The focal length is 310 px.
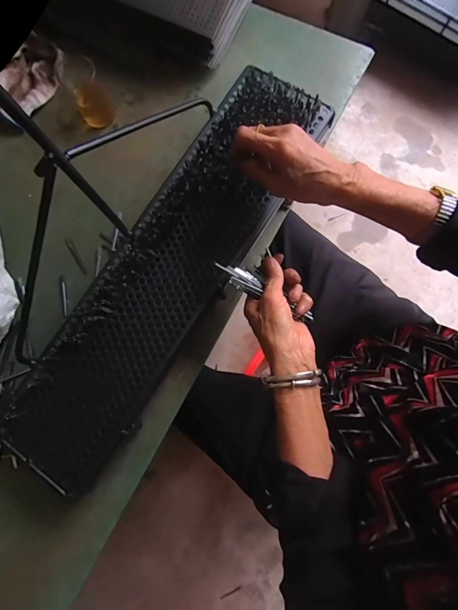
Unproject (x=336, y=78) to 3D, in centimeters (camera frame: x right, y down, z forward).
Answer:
(18.4, -39.1, 53.9)

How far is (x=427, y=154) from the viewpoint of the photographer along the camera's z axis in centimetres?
114.8

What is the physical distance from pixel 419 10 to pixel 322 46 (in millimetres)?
922

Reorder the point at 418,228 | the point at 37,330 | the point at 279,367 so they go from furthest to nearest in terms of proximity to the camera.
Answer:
the point at 37,330 > the point at 418,228 > the point at 279,367

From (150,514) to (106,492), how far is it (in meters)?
0.639

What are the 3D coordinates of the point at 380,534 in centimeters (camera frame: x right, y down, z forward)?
(12.2, 18.5, 25.3)

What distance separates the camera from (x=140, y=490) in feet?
3.070

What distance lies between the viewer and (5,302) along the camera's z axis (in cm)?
43.2

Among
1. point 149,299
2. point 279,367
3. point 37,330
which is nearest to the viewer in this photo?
point 279,367

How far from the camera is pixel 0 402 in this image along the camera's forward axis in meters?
0.456

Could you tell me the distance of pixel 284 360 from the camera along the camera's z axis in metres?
0.314

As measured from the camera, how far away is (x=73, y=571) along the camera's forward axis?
42.2cm

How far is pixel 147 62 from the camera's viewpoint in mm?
551

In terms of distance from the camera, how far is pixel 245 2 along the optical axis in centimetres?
53.4

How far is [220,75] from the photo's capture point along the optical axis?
542mm

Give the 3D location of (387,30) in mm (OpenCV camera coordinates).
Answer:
(578, -999, 1138)

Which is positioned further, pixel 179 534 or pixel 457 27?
pixel 457 27

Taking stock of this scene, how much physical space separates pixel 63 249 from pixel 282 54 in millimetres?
503

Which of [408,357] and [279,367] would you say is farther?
[408,357]

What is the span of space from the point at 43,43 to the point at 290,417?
0.733 meters

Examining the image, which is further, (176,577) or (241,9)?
(176,577)

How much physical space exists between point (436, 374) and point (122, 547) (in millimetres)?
1028

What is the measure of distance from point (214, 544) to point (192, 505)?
0.132m
